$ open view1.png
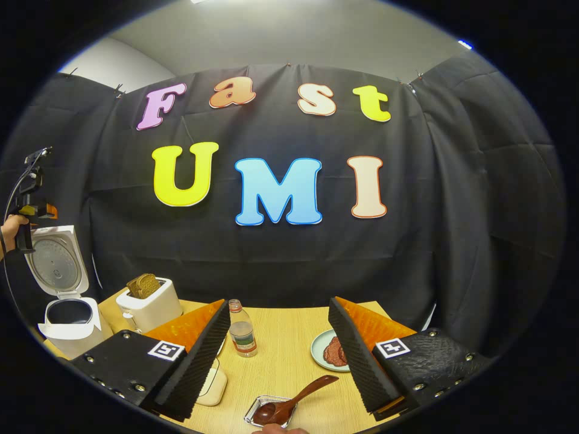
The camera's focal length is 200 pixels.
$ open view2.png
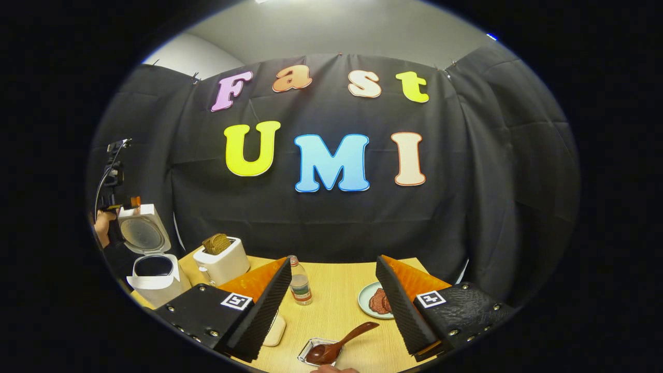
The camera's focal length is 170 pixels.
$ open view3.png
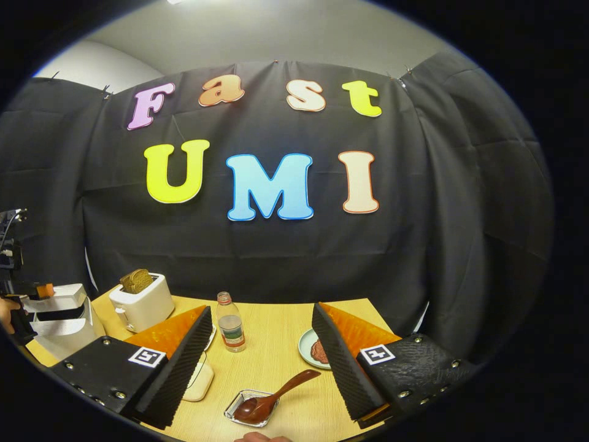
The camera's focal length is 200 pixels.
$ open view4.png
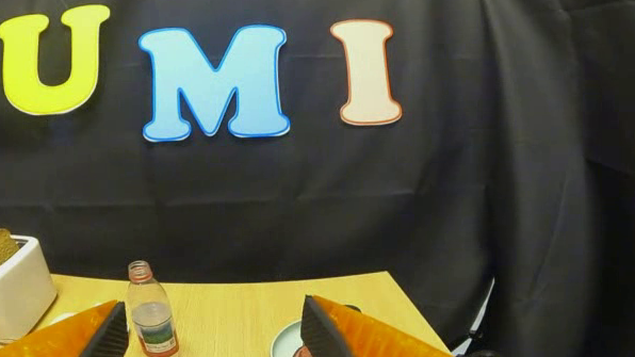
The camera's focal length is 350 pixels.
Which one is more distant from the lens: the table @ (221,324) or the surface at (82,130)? the surface at (82,130)
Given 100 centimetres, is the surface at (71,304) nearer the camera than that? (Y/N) Y
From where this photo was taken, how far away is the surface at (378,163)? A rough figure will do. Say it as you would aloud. eighty-four centimetres
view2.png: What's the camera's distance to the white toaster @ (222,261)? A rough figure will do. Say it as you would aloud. forty-one centimetres
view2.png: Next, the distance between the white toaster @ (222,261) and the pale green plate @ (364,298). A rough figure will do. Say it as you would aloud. forty-eight centimetres
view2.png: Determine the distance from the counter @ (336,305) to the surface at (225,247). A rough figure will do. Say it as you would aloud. forty-four centimetres
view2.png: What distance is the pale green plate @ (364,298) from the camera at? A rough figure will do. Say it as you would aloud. forty-two centimetres
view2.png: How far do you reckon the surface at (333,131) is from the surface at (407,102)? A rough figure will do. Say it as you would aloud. forty-seven centimetres
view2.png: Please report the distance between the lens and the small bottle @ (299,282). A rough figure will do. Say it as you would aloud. thirty-eight centimetres
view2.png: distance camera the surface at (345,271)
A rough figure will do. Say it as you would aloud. sixty centimetres
